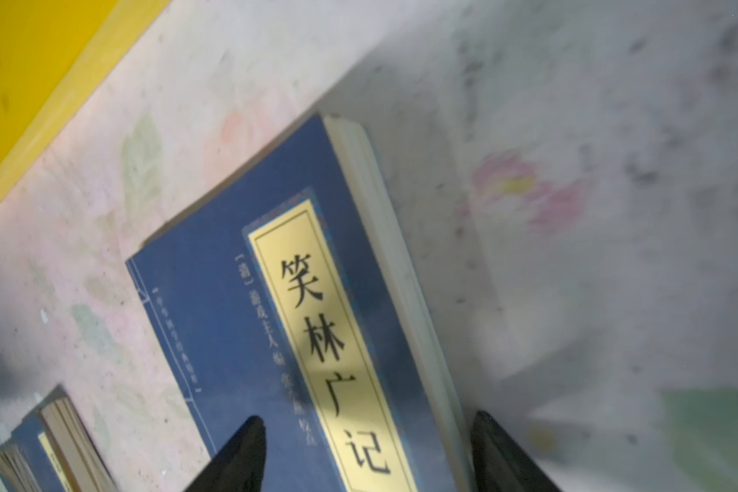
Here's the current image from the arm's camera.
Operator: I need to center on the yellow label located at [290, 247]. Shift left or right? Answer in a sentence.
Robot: The side of the gripper that the yellow label located at [290, 247] is on is the left.
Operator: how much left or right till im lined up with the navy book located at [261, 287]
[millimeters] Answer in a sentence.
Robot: Measured sideways from the fingers, the position of the navy book located at [261, 287] is 31 millimeters to the left.
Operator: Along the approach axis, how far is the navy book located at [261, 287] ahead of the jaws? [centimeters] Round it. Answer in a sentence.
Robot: For the fingertips to be even with the navy book located at [261, 287], the arm must advance 2 centimeters.
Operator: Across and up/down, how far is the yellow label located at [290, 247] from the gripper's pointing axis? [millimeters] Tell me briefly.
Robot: Move 20 millimeters to the left and 52 millimeters up.
